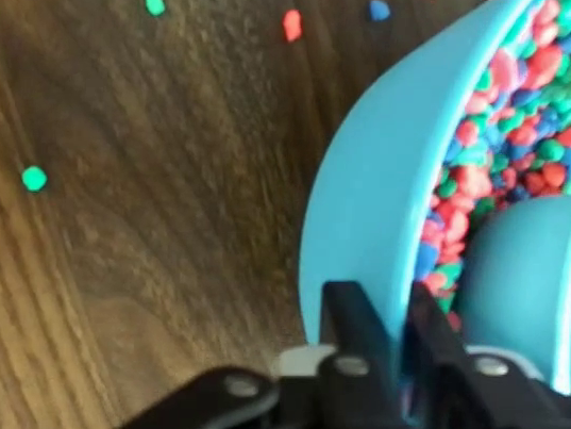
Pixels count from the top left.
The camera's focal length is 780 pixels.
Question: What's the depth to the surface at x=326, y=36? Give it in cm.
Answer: 24.4 cm

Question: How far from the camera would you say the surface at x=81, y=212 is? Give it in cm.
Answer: 22.4 cm

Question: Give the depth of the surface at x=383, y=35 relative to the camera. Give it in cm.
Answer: 25.2 cm

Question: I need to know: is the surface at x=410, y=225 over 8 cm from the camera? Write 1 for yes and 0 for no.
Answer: 1

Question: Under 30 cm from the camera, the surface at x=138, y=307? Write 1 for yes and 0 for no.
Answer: 1

